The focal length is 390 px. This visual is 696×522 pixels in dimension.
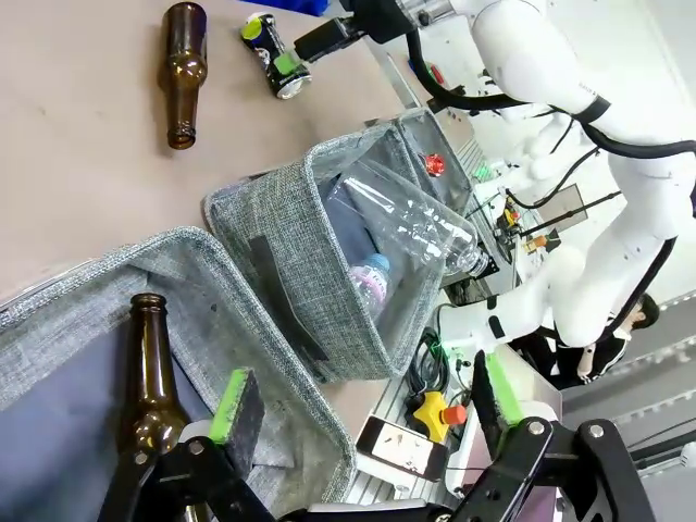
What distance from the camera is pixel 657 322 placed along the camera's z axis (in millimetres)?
2679

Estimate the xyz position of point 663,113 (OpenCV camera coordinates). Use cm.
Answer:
(38.1, -18.5, 33.9)

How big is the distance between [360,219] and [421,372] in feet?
1.390

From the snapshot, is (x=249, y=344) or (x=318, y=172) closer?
(x=249, y=344)

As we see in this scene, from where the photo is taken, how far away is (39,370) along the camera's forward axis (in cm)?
18.7

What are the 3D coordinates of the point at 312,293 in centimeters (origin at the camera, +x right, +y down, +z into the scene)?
(-2.9, 2.2, 32.6)

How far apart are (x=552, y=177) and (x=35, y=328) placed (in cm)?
196.1

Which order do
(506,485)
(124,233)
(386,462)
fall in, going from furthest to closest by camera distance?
(386,462)
(124,233)
(506,485)

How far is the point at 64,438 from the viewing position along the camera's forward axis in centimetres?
18.8

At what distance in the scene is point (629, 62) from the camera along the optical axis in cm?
202.7

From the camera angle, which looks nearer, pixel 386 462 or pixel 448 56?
pixel 386 462

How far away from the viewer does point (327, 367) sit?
1.203ft

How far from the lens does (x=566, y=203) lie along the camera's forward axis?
219.7 cm

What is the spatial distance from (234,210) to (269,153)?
149mm

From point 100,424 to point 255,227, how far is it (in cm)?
19.7

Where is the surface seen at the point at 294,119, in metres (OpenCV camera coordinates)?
(-0.076, -0.209, 0.529)

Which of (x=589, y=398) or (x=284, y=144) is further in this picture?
(x=589, y=398)

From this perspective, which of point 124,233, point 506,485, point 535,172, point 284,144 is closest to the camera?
point 506,485

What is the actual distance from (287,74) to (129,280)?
1.169 ft

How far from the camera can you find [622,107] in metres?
0.341

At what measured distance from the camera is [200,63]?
34.0 cm

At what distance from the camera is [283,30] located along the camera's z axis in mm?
603

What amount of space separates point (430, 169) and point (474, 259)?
37.8 centimetres
